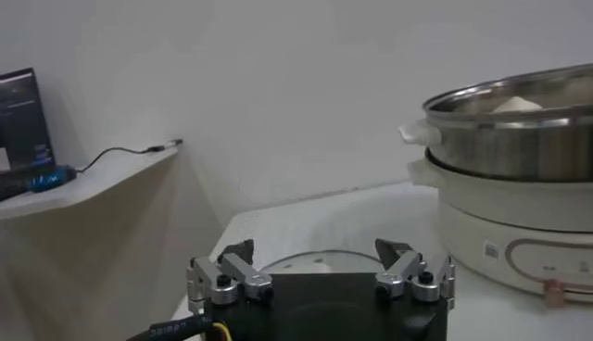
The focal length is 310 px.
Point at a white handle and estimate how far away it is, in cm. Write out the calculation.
Location: (419, 132)
Edge pixels: (402, 137), (438, 130)
Span in the image = sqrt((438 - 402)^2 + (137 - 130)^2) = 37 px
Physical span ≈ 4.5 cm
Depth = focal length * physical span / span in the image = 310 * 4.5 / 37 = 37.7 cm
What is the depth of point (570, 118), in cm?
26.3
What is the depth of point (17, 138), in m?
0.710
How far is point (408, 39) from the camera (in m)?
0.658
